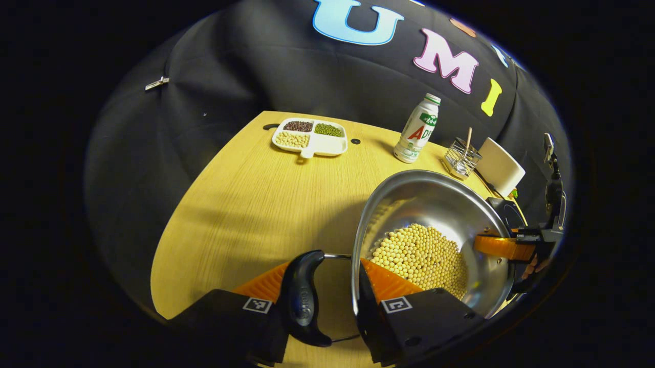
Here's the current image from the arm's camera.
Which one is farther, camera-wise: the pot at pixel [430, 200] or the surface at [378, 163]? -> the surface at [378, 163]
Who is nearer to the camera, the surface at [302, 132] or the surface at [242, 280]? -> the surface at [242, 280]
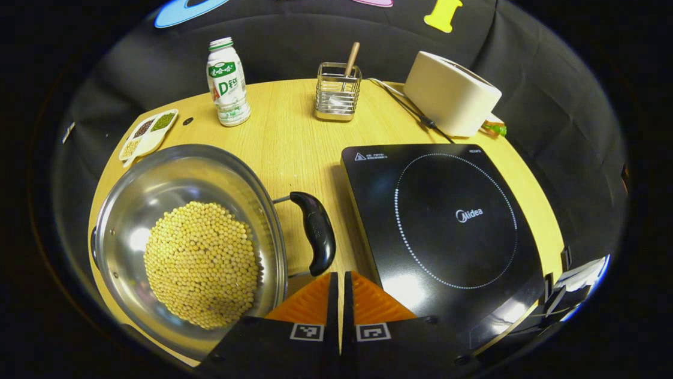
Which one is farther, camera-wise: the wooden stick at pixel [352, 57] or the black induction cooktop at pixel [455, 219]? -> the wooden stick
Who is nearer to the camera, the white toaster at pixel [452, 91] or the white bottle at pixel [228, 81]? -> the white bottle
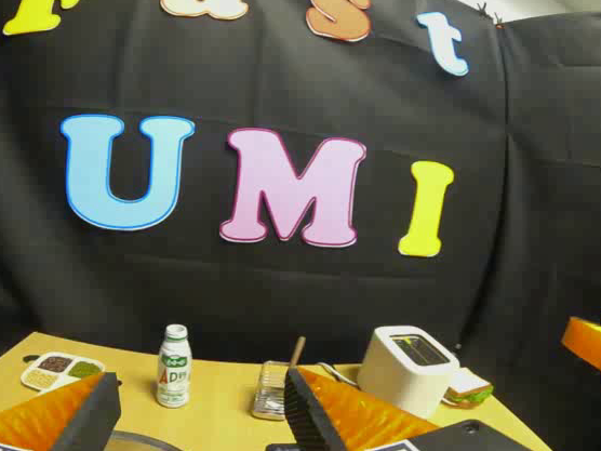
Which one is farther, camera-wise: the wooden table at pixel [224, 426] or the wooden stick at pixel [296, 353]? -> the wooden stick
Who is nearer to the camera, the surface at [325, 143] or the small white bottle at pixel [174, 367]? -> the small white bottle at pixel [174, 367]
